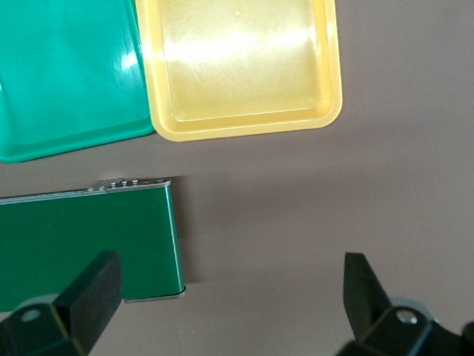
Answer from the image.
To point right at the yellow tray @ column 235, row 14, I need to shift 0.023 metres to the left and 0.169 metres up.
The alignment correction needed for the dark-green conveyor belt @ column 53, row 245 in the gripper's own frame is 0.264 metres to the left and 0.141 metres down.
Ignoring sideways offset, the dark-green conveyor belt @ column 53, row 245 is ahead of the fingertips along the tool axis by 0.327 metres.
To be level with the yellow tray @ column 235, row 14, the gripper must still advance 0.393 metres.
